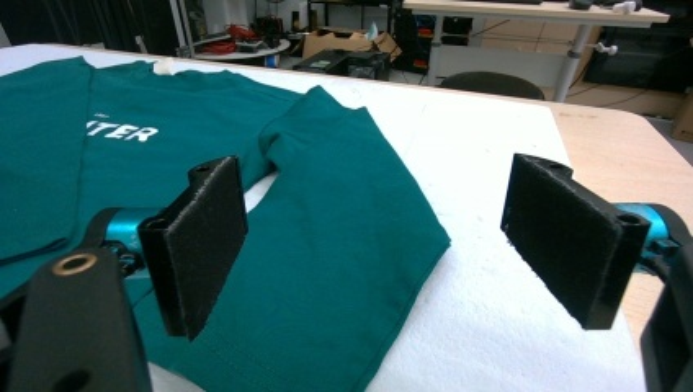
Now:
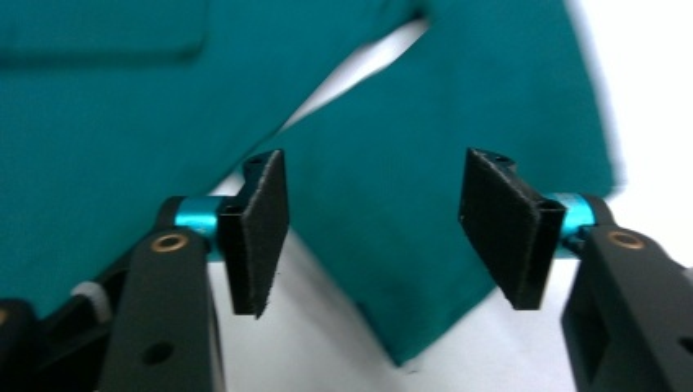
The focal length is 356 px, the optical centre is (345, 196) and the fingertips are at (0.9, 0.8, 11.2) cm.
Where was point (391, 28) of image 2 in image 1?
[250, 182]
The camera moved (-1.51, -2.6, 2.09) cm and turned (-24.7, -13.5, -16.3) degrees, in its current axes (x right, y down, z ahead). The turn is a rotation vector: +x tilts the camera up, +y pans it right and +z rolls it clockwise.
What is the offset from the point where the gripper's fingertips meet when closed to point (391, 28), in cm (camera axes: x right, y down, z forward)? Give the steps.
In image 1: (250, 182)
Lens distortion: small
Without the rotation = (250, 182) rotated by (24.7, 13.5, 16.3) degrees = (362, 2)
Parallax in x = 362 - 391 = -29 px
Pixels from centre = 362 - 345 = 17 px
Depth = (focal length * move right - pixels from centre * move ahead) / parallax = (356 * (-1.51) - 17 * 2.09) / (-29) = (-537.56 - 35.53) / (-29) = -573.09 / (-29) = 19.8 cm
Right of the camera = (x - centre x) * depth / focal length = (391 - 345) * 19.8 / 356 = 2.6 cm
Down from the camera = (y - centre y) * depth / focal length = (28 - 196) * 19.8 / 356 = -9.3 cm
Offset = (right, down, depth) - fingertips = (2.6, -9.3, 19.8) - (0.9, 0.8, 11.2) = (1.7, -10.1, 8.6) cm
Between the fingers? no
